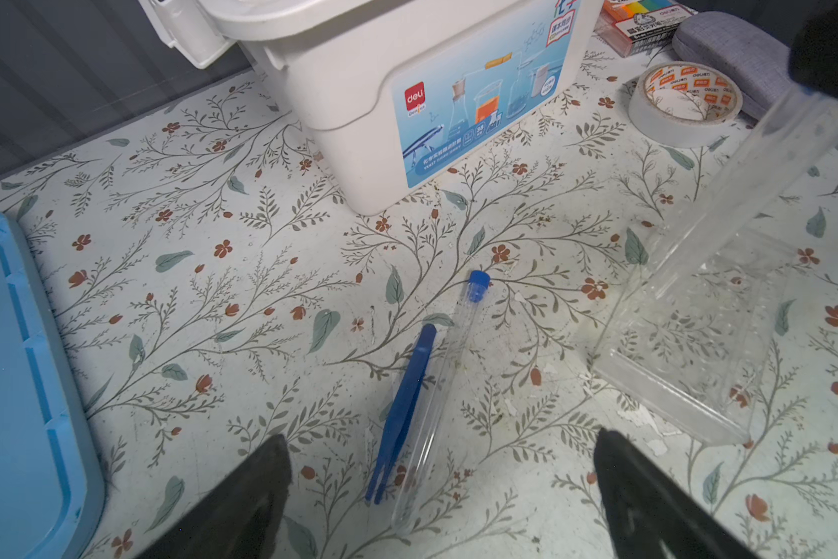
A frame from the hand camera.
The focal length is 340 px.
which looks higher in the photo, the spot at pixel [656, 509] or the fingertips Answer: The fingertips.
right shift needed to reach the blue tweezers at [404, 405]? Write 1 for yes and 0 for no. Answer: 0
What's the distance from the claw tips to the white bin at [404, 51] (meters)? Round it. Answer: Approximately 0.20 m.
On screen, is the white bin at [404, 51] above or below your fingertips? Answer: Above.
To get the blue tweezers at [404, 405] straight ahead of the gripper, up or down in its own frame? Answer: Down.
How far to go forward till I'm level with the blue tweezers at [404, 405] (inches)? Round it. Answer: Approximately 3 in.
